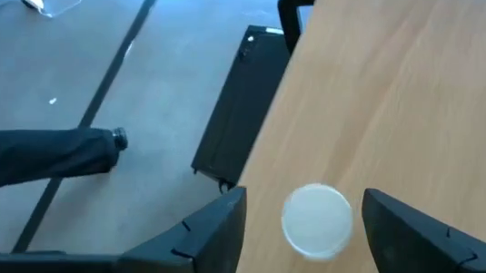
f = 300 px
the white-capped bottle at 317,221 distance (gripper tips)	8 millimeters
